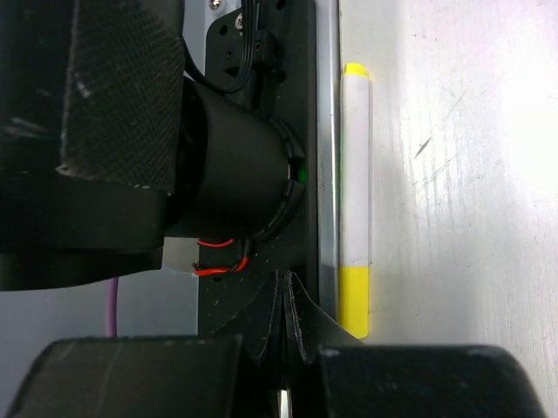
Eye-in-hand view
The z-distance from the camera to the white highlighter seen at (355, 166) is 155 millimeters.
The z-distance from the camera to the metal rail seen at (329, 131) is 160 millimeters.
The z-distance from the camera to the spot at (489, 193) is 128 millimeters.
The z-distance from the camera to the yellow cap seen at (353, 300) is 148 millimeters.
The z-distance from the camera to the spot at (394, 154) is 149 millimeters.
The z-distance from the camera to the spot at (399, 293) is 142 millimeters.
